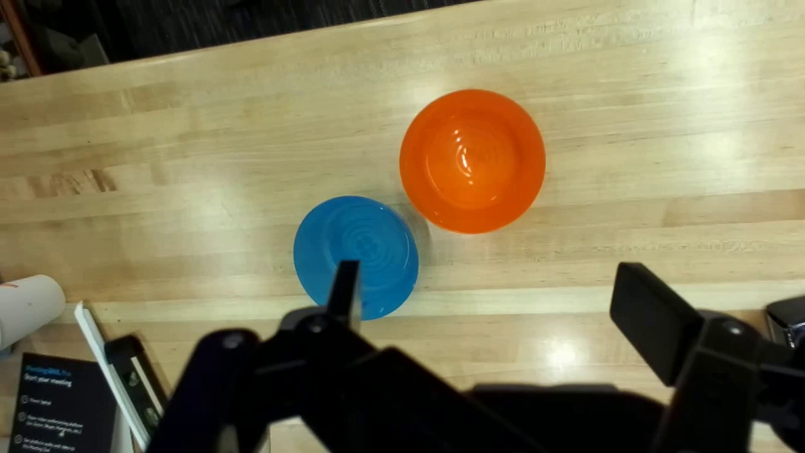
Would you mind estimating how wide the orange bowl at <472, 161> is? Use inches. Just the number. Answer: 5.0
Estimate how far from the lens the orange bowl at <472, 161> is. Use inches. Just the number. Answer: 16.8
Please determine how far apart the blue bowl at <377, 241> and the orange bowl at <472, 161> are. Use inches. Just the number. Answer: 4.8
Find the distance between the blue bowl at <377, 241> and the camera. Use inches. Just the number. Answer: 18.1
